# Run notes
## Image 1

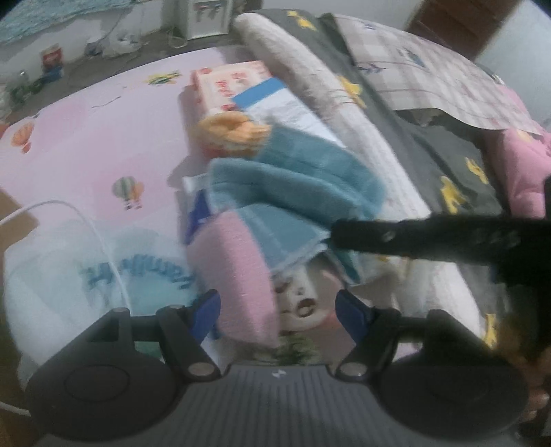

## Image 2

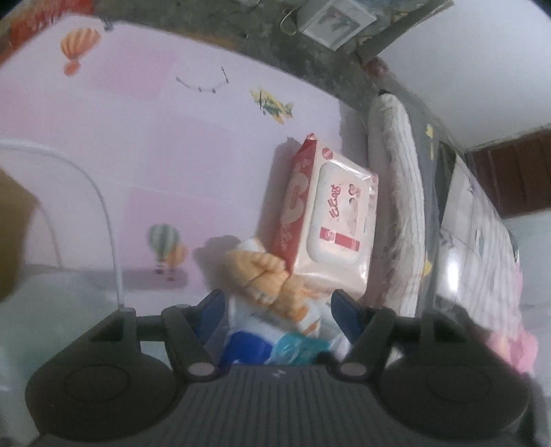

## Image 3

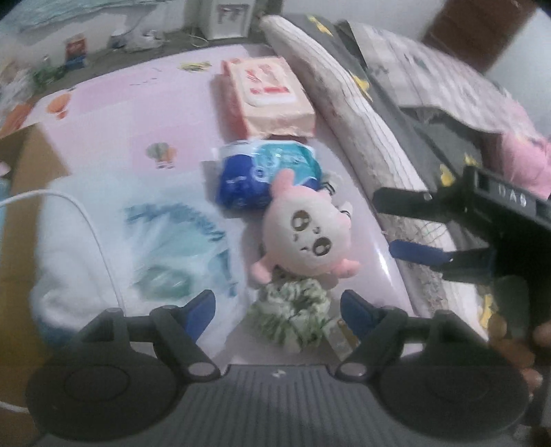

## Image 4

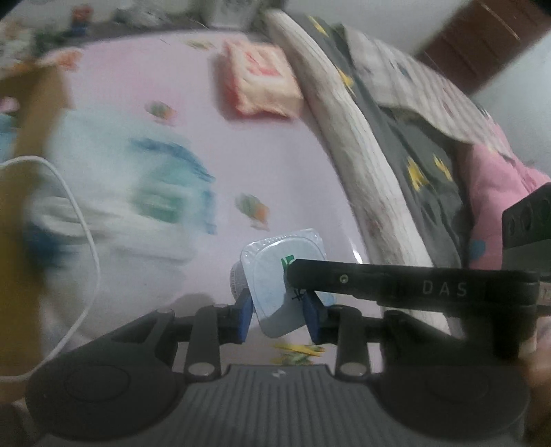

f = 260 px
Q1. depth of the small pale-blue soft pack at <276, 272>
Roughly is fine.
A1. 0.14 meters

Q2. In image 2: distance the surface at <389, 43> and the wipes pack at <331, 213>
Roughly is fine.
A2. 1.43 meters

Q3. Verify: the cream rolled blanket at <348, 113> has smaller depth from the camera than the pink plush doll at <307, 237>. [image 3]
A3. no

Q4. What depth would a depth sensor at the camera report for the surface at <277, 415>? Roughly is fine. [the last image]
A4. 0.05 meters

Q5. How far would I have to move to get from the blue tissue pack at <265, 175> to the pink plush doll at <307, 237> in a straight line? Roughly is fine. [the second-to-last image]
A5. 0.09 meters

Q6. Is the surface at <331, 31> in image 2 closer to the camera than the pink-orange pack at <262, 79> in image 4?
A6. no

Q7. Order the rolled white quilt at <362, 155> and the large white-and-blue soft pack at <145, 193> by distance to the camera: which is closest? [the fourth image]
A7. the large white-and-blue soft pack

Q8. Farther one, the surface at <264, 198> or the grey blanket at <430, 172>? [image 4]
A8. the grey blanket at <430, 172>

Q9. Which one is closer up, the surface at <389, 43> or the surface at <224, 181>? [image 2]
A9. the surface at <224, 181>

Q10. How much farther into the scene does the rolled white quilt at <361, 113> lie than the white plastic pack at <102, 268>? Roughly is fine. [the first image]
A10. 0.13 meters

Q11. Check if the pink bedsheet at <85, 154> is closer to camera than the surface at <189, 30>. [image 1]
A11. yes

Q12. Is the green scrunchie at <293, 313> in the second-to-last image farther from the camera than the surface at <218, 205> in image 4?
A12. no

